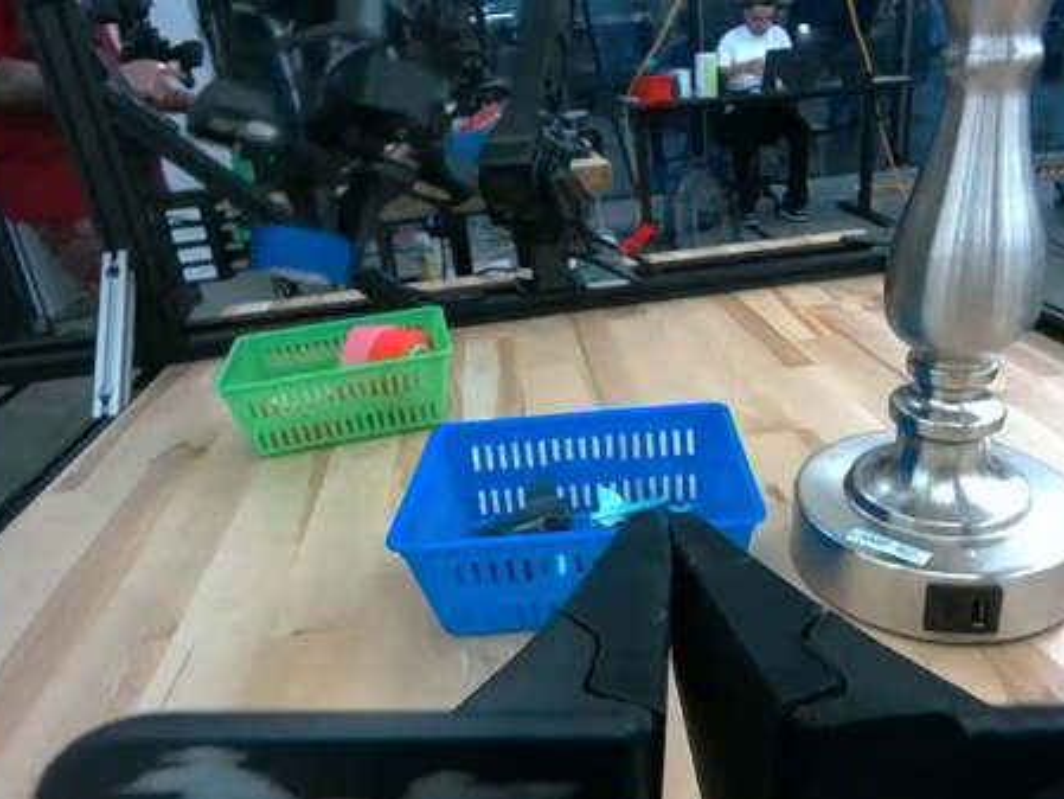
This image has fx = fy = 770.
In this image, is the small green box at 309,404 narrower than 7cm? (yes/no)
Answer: no
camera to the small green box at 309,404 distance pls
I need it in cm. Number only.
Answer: 50.9
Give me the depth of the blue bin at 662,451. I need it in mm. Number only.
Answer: 407
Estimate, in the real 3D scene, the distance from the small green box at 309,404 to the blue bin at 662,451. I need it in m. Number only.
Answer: 0.250
